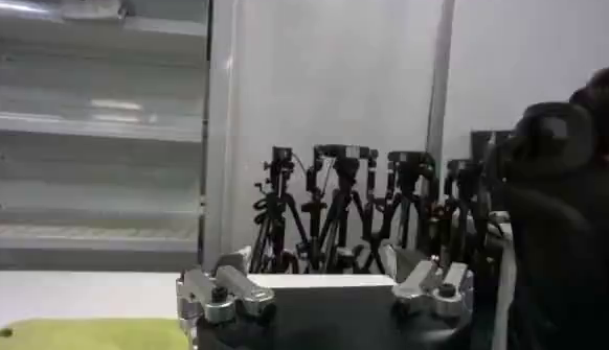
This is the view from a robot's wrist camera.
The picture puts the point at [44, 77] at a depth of 1.44m.
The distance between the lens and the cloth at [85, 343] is 0.43m.
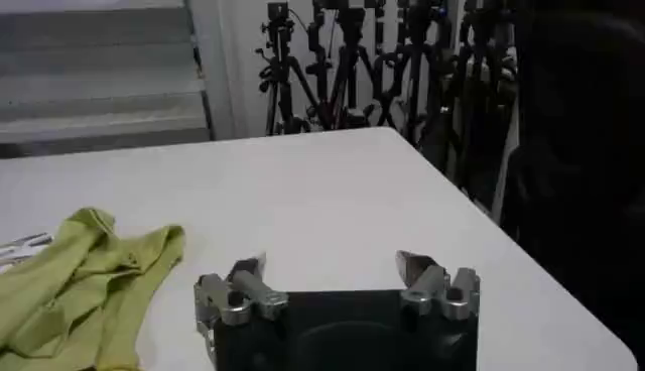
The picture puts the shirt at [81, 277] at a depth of 0.33m.
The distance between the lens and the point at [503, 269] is 0.34m.
